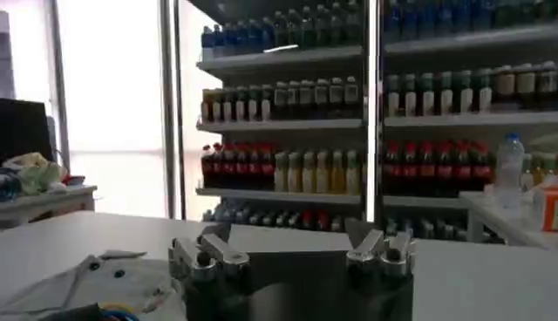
Operator: I'm trying to tell which is farther from the camera, the spot at (484,149) or the spot at (78,283).
A) the spot at (484,149)
B) the spot at (78,283)
Robot: A)
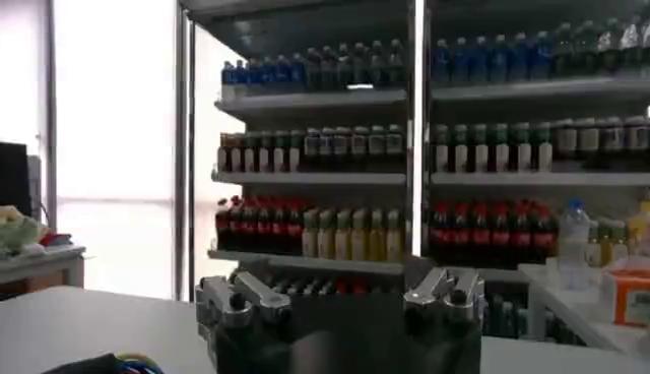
Operator: I'm trying to tell which is farther from the camera, the spot at (248,242) or the spot at (163,105).
A) the spot at (248,242)
B) the spot at (163,105)
Robot: B)
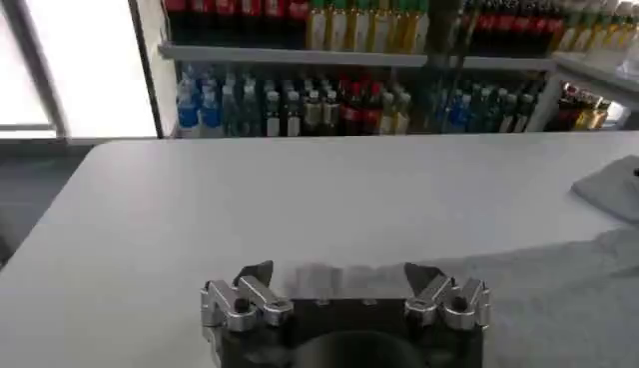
Operator: I'm trying to tell which is farther from the camera, the spot at (512,230) or the spot at (114,281).
A) the spot at (114,281)
B) the spot at (512,230)
Robot: B)
